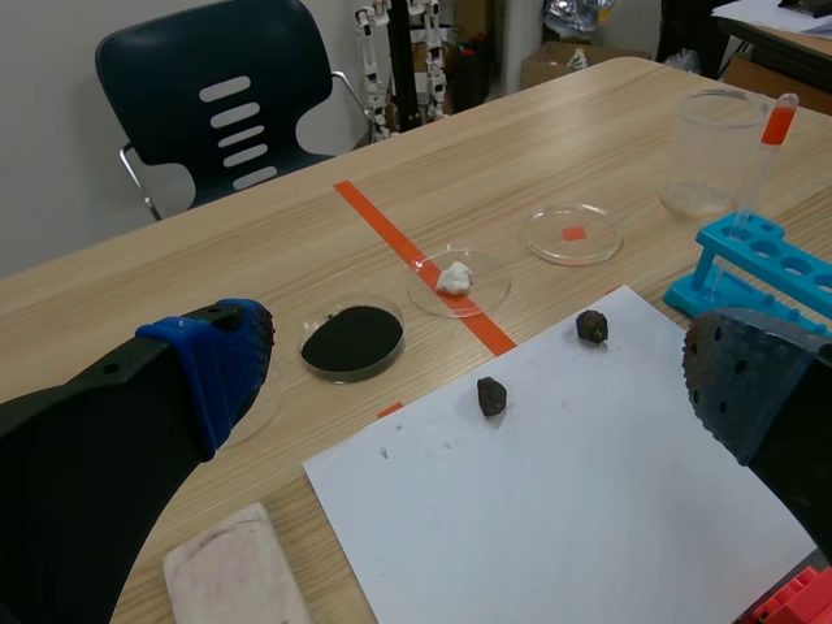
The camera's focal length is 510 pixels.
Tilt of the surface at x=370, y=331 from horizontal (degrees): 3
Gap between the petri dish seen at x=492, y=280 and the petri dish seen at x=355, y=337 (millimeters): 19
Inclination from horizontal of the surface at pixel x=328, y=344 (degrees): 3
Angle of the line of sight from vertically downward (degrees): 46
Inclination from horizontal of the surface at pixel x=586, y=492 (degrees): 1
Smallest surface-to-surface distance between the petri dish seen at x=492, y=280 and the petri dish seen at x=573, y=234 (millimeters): 36
